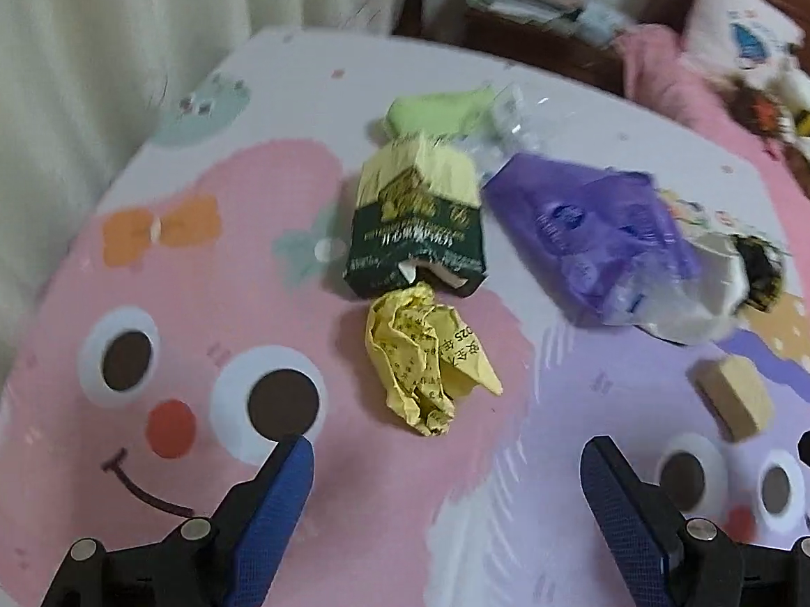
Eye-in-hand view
Would the yellow wrapper go between two walls 2 centimeters apart?
Nope
I want to know how far the yellow wrapper is from the camera. Report lengths in cm.
21.4 centimeters
